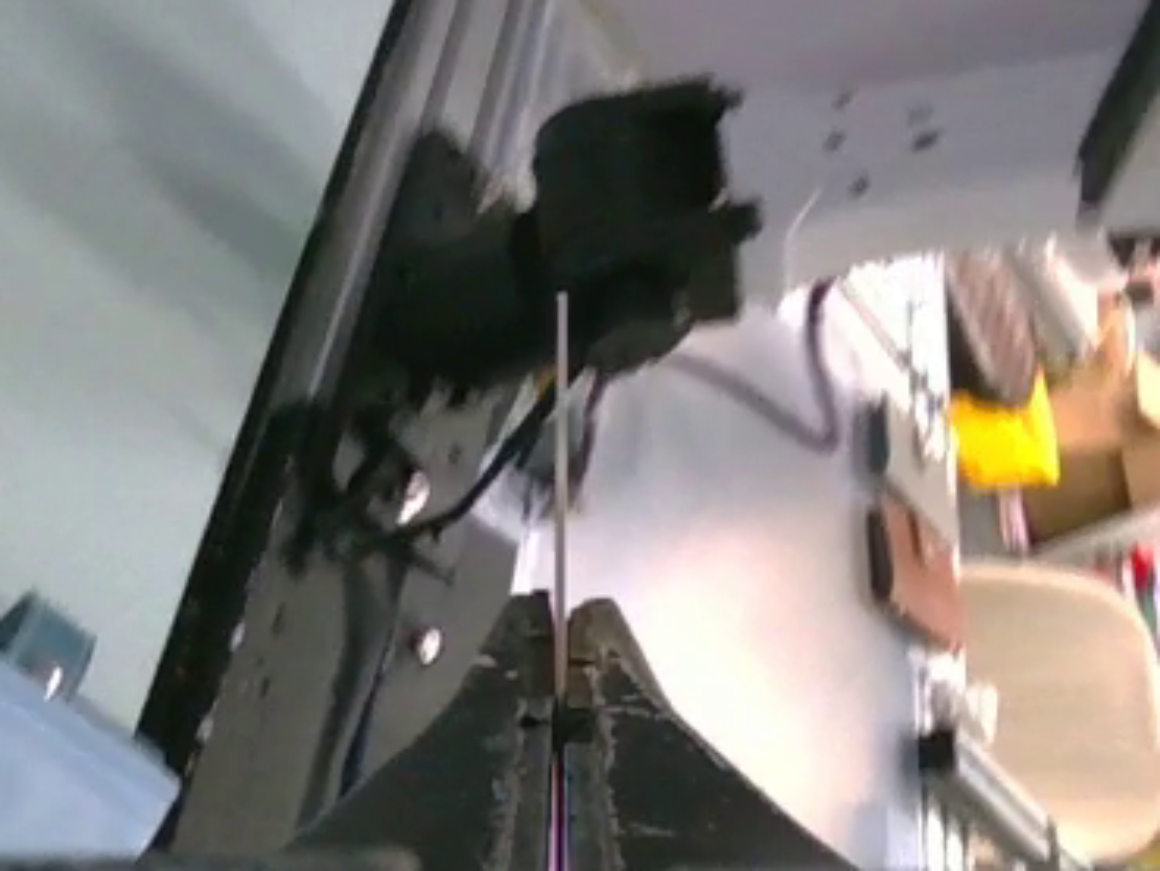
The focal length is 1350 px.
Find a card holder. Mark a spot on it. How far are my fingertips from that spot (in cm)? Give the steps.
Where the fingertips would meet: at (566, 626), depth ≈ 14.9 cm
Card holder: at (907, 546), depth ≈ 89.4 cm
Ahead = object depth - fingertip depth = 89.4 - 14.9 = 74.5 cm
Right of the fingertips ≈ 21.8 cm
Down from the fingertips ≈ 4.3 cm
Distance = √(ahead² + right² + down²) = √(74.5² + 21.8² + 4.3²) = 77.7 cm
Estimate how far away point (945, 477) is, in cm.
100.1
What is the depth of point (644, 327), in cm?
45.9
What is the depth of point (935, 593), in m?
0.914
